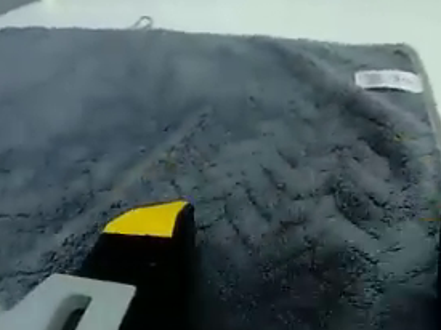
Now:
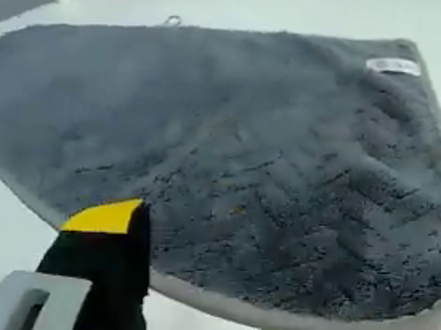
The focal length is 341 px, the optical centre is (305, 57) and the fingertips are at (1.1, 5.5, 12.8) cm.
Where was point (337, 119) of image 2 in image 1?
[316, 153]
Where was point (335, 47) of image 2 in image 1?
[319, 57]
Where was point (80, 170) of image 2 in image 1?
[3, 214]
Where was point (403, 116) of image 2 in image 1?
[397, 155]
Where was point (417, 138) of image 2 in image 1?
[416, 189]
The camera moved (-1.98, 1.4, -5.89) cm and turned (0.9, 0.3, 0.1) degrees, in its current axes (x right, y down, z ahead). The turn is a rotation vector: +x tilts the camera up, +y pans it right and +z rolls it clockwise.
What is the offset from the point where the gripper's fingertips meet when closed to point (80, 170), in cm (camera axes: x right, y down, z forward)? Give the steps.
Same point in image 1: (3, 214)
Lens distortion: too large to triangulate
Depth: about 17.1 cm
Right of the camera: about -14.1 cm
Down from the camera: about 7.1 cm
From the fingertips = (right, down, depth) - fingertips = (-14.1, 7.1, 17.1) - (1.1, 5.5, 12.8) = (-15.2, 1.6, 4.3) cm
Between the fingers? no
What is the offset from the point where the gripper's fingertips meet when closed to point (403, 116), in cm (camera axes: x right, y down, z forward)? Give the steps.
Same point in image 1: (397, 155)
Lens distortion: small
Corrected for the turn = (397, 155) rotated by (-0.9, -0.3, -0.1) degrees = (396, 161)
Parallax in y = 161 - 116 = 45 px
Pixels from centre = 161 - 57 = 104 px
Depth = (focal length * move down - pixels from centre * move ahead) / parallax = (341 * 1.4 - 104 * (-5.89)) / 45 = (477.4 - (-612.56)) / 45 = 1089.96 / 45 = 24.2 cm
Right of the camera: about 7.2 cm
Down from the camera: about 4.4 cm
From the fingertips = (right, down, depth) - fingertips = (7.2, 4.4, 24.2) - (1.1, 5.5, 12.8) = (6.1, -1.1, 11.4) cm
Between the fingers? no
